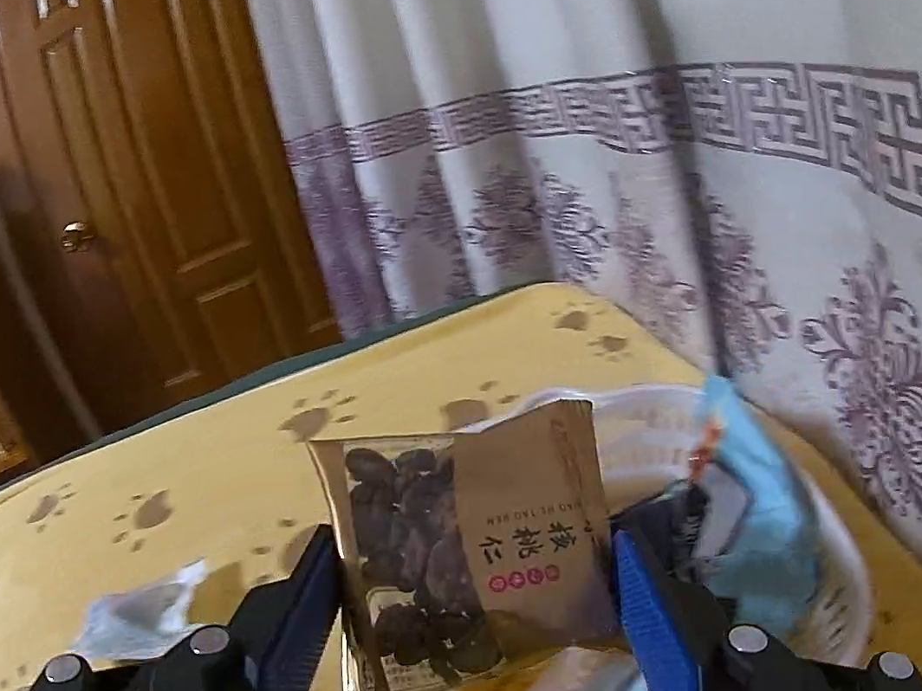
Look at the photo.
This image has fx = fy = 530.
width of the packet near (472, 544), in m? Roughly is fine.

The width across the packet near (472, 544) works out to 0.06 m.

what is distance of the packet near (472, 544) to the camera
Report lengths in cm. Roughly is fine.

In camera coordinates, the packet near (472, 544) has a depth of 11 cm.

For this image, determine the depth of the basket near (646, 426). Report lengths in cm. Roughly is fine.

From the viewpoint of this photo, the basket near (646, 426) is 24 cm away.

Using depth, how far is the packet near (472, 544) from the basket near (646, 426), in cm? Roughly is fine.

The real-world distance between the packet near (472, 544) and the basket near (646, 426) is approximately 16 cm.

